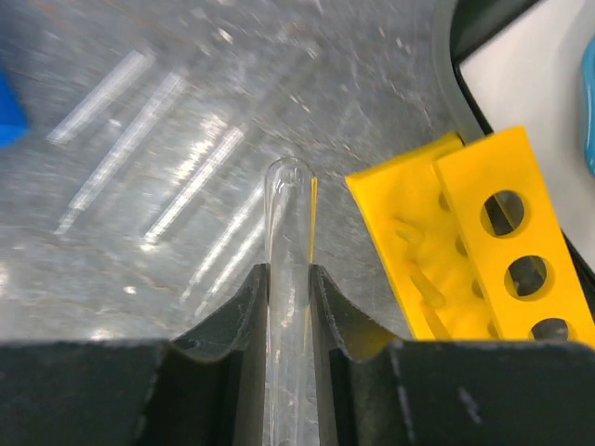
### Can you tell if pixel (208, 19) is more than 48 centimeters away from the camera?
nope

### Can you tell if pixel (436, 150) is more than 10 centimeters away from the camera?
yep

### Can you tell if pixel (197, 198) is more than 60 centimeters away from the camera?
nope

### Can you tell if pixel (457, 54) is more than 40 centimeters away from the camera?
nope

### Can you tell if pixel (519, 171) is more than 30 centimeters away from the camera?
nope

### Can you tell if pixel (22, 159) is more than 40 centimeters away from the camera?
nope

